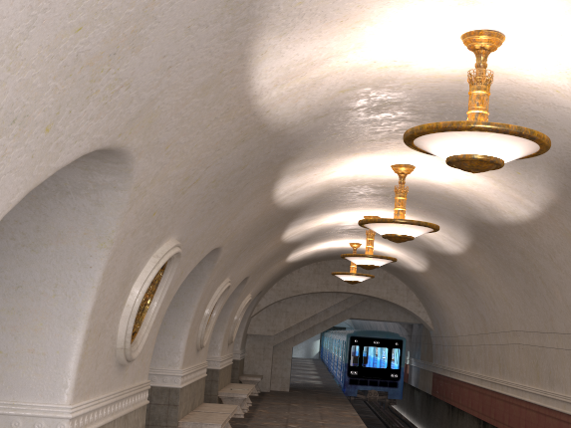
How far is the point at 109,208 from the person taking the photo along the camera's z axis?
19.8ft

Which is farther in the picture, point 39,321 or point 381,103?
point 381,103

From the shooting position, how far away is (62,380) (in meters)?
6.50

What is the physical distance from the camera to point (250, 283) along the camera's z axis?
60.6 feet

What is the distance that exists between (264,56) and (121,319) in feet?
10.1

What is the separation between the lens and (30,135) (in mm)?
3943

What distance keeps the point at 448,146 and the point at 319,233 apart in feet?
38.5

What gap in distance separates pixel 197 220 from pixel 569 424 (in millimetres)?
6837

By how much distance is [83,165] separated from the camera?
18.5 ft

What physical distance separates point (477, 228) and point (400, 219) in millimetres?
3346

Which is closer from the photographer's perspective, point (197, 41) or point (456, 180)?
point (197, 41)

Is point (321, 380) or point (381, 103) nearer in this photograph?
point (381, 103)

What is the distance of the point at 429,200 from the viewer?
1298 cm

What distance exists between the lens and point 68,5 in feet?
11.2

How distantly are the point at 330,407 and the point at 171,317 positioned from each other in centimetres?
1077

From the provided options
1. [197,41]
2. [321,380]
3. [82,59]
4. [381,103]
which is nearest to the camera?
[82,59]

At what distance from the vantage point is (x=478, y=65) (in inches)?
238

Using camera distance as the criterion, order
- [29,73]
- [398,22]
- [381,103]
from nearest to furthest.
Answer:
1. [29,73]
2. [398,22]
3. [381,103]

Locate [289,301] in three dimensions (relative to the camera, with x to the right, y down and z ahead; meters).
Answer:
(0.12, 2.56, 25.92)

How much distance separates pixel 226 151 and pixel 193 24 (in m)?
2.82

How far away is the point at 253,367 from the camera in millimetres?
26412

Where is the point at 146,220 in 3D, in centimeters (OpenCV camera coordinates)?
(-104, 5, 682)

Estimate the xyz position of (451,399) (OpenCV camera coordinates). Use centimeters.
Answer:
(423, 473, 2203)
